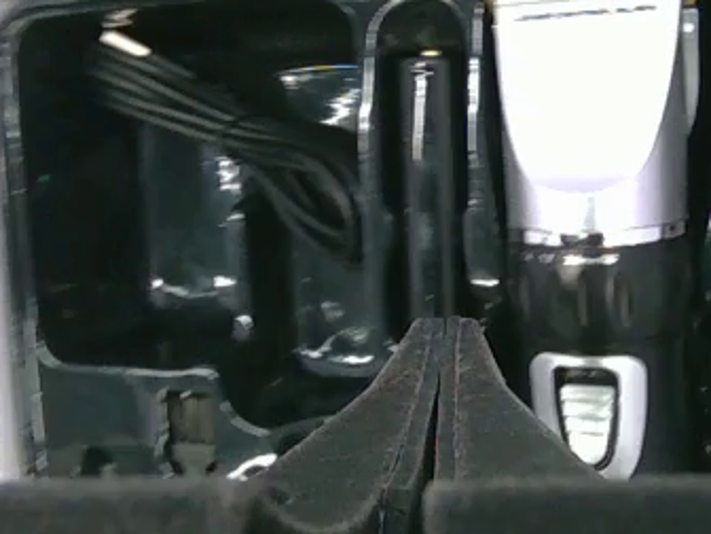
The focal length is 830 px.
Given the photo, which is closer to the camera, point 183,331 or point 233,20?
point 233,20

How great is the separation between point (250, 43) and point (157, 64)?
27 mm

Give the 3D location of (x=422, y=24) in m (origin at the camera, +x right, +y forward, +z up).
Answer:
(0.015, 0.190, 0.056)

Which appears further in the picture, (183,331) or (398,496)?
(183,331)

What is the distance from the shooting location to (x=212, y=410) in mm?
228

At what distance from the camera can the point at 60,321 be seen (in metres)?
0.247

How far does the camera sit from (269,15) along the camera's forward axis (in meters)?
0.220

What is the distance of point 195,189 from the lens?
25.3 centimetres

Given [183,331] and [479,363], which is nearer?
[479,363]

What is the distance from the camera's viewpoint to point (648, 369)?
179mm

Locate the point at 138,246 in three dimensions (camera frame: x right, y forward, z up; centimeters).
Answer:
(-6.4, 26.2, 0.6)

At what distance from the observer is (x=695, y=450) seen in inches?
7.34

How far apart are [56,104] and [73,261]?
4.4 centimetres

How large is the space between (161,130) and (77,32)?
35 mm

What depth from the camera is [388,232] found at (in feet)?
0.659

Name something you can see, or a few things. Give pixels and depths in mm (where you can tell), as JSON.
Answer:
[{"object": "coiled black cable", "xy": [223, 140]}, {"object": "slim black clipper", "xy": [593, 172], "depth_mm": 178}]

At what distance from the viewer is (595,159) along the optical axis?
17.7 cm

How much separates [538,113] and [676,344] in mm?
60
